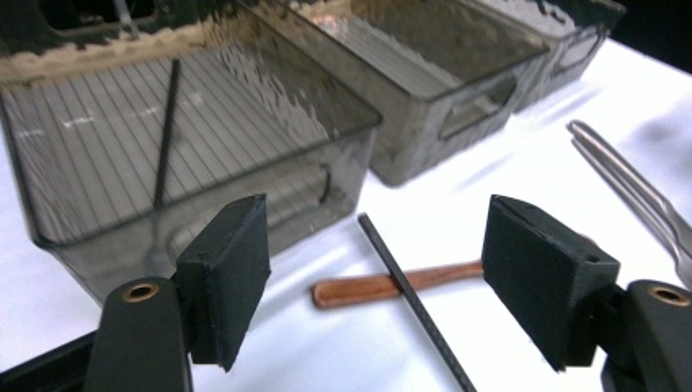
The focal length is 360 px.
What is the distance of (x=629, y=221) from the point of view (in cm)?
27.2

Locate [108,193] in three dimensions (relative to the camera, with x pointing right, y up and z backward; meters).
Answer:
(-0.154, 0.002, -0.228)

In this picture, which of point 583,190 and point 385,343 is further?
point 583,190

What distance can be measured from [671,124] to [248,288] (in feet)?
1.553

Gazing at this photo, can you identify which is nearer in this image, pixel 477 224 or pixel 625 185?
pixel 477 224

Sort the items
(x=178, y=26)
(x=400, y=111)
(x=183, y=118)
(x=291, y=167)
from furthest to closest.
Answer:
(x=178, y=26) > (x=183, y=118) > (x=400, y=111) > (x=291, y=167)

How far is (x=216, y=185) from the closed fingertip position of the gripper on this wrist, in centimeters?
7.2

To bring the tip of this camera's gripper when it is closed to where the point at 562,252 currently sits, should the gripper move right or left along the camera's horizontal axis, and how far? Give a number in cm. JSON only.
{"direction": "right", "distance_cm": 3.4}

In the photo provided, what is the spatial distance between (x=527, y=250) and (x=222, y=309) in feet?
0.224

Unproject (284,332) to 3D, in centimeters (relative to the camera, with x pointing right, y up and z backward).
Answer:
(-3.2, -7.2, -18.7)

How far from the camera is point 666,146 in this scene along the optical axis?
344 mm

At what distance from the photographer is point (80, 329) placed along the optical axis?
17.4 cm

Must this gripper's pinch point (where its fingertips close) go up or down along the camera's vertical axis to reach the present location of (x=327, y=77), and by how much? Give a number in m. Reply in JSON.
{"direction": "up", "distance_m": 0.079}

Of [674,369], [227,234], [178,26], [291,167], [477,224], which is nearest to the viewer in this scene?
[674,369]

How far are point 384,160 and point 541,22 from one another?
0.324 metres

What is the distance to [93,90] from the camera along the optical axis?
11.38 inches

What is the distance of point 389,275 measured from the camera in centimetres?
20.8

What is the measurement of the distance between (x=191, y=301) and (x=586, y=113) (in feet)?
1.386

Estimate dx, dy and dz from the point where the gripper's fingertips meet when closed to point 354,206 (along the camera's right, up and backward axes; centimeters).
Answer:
(-0.4, 0.1, -12.4)

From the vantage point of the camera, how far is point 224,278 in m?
0.070

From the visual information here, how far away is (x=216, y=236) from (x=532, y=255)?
2.79 inches

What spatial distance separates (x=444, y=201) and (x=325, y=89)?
11.8cm

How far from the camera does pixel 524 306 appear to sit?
84 mm

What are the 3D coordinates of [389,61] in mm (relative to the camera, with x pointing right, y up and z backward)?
(46, 144, -377)

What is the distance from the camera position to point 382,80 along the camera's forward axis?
0.709 feet

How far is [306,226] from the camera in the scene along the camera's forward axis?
0.211 m
